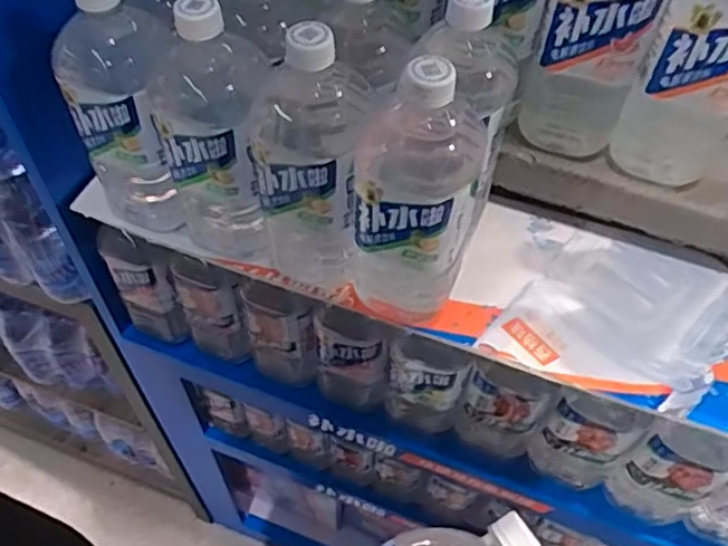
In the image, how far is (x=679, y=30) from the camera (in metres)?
0.466

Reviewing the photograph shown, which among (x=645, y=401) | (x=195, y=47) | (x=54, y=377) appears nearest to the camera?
(x=195, y=47)

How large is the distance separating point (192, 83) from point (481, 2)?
0.208 meters

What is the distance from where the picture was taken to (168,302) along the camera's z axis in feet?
2.385

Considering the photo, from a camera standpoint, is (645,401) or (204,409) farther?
(204,409)

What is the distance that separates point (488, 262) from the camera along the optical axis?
1.965 ft

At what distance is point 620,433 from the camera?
1.933 ft

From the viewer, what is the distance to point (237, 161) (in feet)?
1.591

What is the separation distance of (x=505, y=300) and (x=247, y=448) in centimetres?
57.2

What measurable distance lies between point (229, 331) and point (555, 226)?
0.353 metres

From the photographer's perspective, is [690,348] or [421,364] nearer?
[690,348]

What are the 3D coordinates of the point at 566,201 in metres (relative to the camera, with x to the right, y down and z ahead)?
(0.183, -0.064, 0.608)

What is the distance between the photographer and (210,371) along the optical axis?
31.63 inches

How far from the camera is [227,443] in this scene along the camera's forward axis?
1.008m

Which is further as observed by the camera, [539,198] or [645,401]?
[539,198]

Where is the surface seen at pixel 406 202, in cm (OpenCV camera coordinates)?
(2.8, -4.6, 43.9)

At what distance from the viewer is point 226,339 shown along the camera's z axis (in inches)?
29.20

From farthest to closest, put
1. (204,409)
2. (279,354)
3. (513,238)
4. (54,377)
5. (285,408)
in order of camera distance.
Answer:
(54,377)
(204,409)
(285,408)
(279,354)
(513,238)

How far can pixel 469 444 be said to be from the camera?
0.724 m

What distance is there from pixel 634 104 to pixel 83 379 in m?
0.913

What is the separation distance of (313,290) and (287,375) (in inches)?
8.28

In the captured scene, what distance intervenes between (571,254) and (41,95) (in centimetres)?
49.3

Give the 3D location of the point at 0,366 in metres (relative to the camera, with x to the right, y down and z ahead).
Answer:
(-0.643, 0.166, 1.171)
